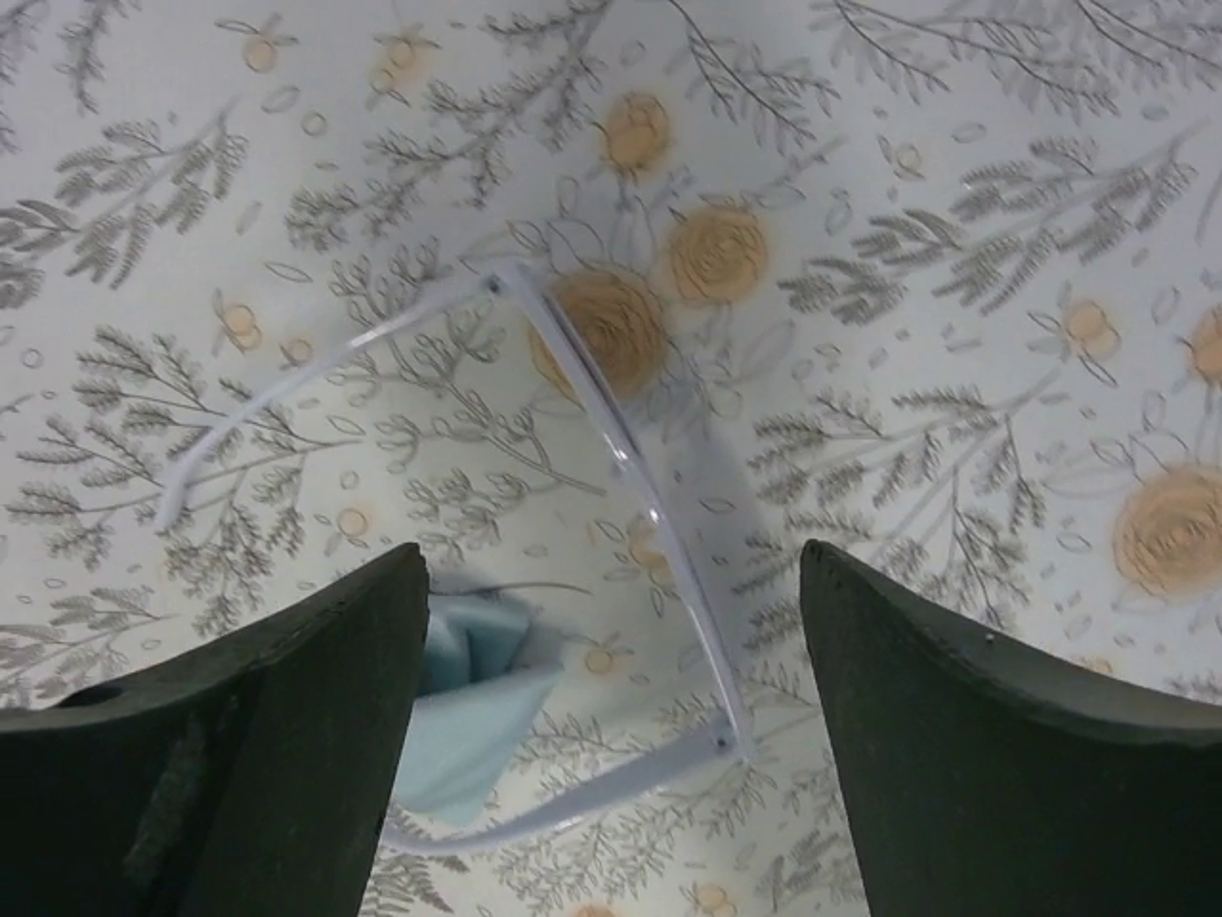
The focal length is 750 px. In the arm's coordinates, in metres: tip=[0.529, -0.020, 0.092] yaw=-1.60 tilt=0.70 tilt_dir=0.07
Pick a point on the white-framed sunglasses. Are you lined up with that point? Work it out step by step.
White-framed sunglasses: pixel (663, 522)
Going straight down, the gripper lands at: (634, 486)
Offset right in the picture ≈ 0.008 m
Offset up in the picture ≈ -0.012 m
Picture right, in the arm's axes = (cos(yaw), sin(yaw)) = (cos(-1.60), sin(-1.60)) = (-0.029, -1.000)
Picture up, in the arm's axes = (-sin(yaw), cos(yaw)) = (1.000, -0.029)
Move = offset right × picture right + offset up × picture up = 0.008 × (-0.029, -1.000) + (-0.012) × (1.000, -0.029) = (-0.012, -0.008) m
New position = tip + move = (0.529, -0.020) + (-0.012, -0.008) = (0.517, -0.028) m
Length of the move = √((-0.012)² + (-0.008)²) = 0.014 m
Lined up (within 0.02 m)? 0.014 < 0.02, so yes
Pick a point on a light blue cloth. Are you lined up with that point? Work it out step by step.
Light blue cloth: pixel (468, 717)
Going straight down, the gripper lands at: (634, 486)
Offset right in the picture ≈ -0.051 m
Offset up in the picture ≈ -0.072 m
Picture right, in the arm's axes = (cos(yaw), sin(yaw)) = (cos(-1.60), sin(-1.60)) = (-0.029, -1.000)
Picture up, in the arm's axes = (-sin(yaw), cos(yaw)) = (1.000, -0.029)
Move = offset right × picture right + offset up × picture up = -0.051 × (-0.029, -1.000) + (-0.072) × (1.000, -0.029) = (-0.071, 0.053) m
New position = tip + move = (0.529, -0.020) + (-0.071, 0.053) = (0.458, 0.033) m
Length of the move = √((-0.071)² + 0.053²) = 0.089 m
Lined up (within 0.02 m)? 0.089 ≥ 0.02, so no
